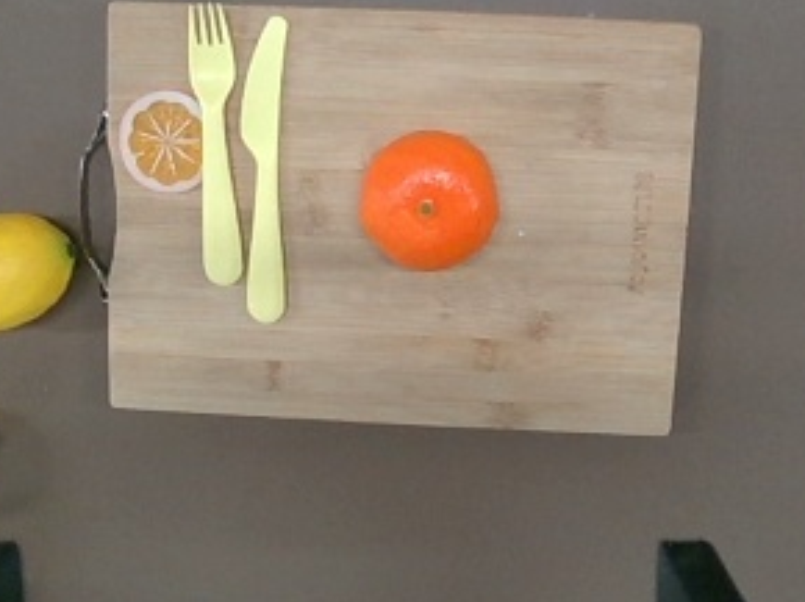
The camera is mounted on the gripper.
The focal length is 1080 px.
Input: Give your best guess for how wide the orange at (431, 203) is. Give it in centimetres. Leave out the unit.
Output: 7.1
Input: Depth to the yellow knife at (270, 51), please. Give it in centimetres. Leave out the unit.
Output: 59.7
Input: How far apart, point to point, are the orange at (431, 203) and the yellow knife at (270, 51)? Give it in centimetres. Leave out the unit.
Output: 13.0
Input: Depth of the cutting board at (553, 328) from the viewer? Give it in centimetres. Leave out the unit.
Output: 61.7
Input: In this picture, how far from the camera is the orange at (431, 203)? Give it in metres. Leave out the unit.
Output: 0.550
